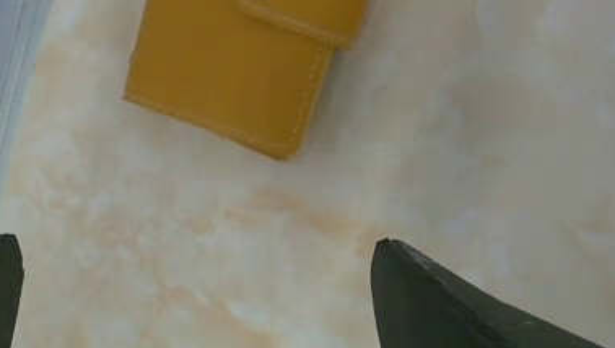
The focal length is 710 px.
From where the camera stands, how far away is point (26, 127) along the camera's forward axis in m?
0.30

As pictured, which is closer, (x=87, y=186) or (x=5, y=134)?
(x=87, y=186)

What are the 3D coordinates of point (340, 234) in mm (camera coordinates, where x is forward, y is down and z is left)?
(240, 20, -10)

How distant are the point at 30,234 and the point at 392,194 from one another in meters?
0.16

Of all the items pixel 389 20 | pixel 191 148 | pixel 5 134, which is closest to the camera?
pixel 389 20

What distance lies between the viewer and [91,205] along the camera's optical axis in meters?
0.28

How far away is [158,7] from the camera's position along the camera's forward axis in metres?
0.25

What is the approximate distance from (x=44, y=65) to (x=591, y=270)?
220 mm

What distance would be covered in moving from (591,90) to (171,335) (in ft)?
0.55

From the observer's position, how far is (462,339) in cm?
10.2

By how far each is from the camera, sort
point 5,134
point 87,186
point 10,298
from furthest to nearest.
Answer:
point 5,134 > point 87,186 > point 10,298

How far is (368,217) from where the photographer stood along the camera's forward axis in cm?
23.6

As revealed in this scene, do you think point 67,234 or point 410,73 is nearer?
point 410,73

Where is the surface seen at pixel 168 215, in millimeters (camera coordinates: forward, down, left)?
(267, 16, 54)

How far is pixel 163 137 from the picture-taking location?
0.876ft

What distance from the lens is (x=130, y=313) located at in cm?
27.6

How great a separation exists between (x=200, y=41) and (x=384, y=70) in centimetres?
6.3

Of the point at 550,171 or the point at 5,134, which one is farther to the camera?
the point at 5,134

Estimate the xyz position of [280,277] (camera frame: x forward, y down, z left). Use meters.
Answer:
(0.249, 0.036, 0.010)

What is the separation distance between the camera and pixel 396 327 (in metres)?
0.14

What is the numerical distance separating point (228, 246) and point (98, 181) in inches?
2.58

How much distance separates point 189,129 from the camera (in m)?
0.26

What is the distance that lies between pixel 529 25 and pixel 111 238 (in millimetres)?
171
